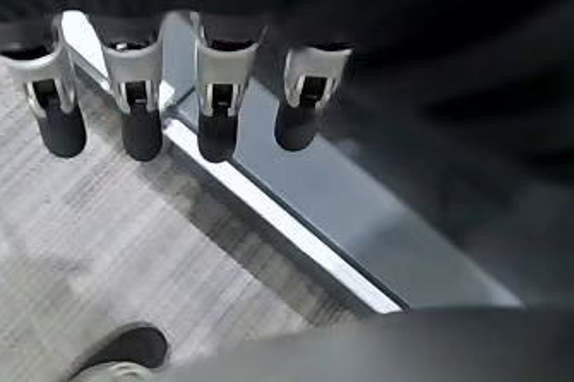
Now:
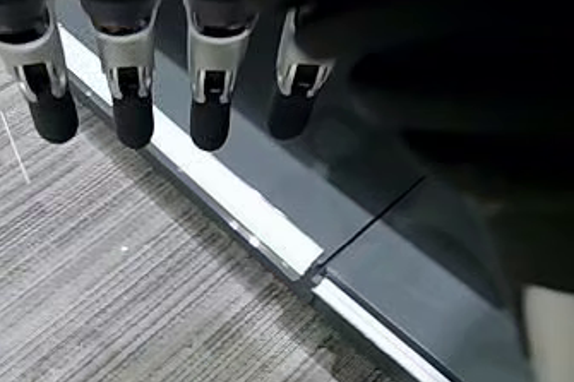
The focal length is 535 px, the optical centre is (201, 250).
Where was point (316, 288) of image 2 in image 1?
[166, 131]
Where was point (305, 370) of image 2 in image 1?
[164, 217]
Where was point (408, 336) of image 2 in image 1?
[255, 178]
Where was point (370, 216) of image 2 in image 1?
hidden
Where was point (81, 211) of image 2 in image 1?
out of view
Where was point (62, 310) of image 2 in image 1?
out of view
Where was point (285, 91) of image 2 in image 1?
moved
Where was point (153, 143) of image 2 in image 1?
out of view
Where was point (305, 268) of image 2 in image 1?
hidden
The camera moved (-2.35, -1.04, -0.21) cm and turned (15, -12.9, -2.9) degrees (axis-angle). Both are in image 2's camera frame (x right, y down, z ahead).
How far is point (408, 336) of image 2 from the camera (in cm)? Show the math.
In image 1: (255, 178)
Lens distortion: small
With the camera's turn undone = (255, 178) rotated by (-15, 12.9, 2.9) degrees = (383, 326)
Parallax in x = 383 − 408 = -25 px
Pixels from centre = 383 − 201 = 182 px
Depth = (focal length × move right − pixels from centre × move ahead) / parallax = (535 × (-2.35) − 182 × (-0.21)) / (-25) = (-1257.25 − (-38.22)) / (-25) = -1219.03 / (-25) = 48.8 cm
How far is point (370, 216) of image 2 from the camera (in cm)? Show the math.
In image 1: hidden, so can't triangulate
Depth by eye ≈ 55.5 cm
